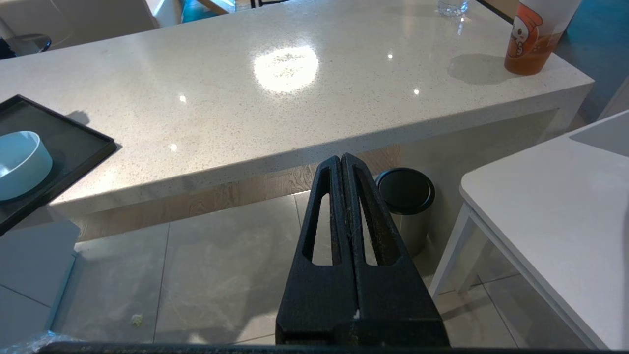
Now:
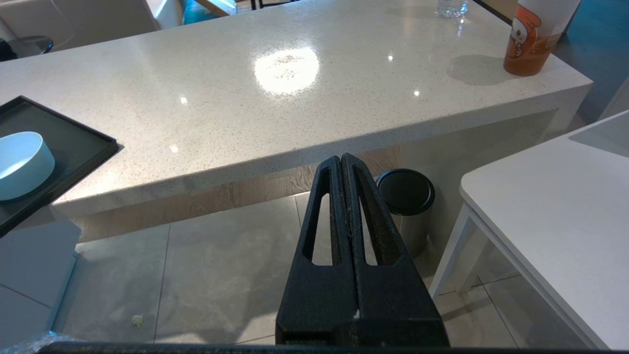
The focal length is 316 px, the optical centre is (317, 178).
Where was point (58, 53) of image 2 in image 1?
[56, 52]
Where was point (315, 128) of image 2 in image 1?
[314, 127]
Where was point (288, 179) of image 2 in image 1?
[288, 178]
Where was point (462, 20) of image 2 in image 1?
[462, 19]
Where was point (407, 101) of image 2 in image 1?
[407, 100]
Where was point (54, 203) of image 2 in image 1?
[51, 203]
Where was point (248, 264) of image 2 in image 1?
[248, 263]
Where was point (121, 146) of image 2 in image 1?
[119, 146]
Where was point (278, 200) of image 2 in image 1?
[278, 199]
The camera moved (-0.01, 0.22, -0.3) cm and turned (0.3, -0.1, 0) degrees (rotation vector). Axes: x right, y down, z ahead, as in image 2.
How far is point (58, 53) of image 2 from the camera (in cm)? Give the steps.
Same point in image 1: (56, 52)
Lens distortion: small
With the camera's turn undone = (56, 52) rotated by (-0.3, 0.1, 0) degrees = (57, 54)
Shift in x = 57 - 58 = -1 px, too small to triangulate
Estimated depth ~ 82.9 cm
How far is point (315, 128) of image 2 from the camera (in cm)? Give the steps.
Same point in image 1: (314, 127)
Lens distortion: small
With the camera's turn undone = (314, 127) rotated by (-0.3, 0.1, 0) degrees = (315, 129)
Shift in y = 129 - 128 = 1 px, too small to triangulate
Estimated depth ~ 50.5 cm
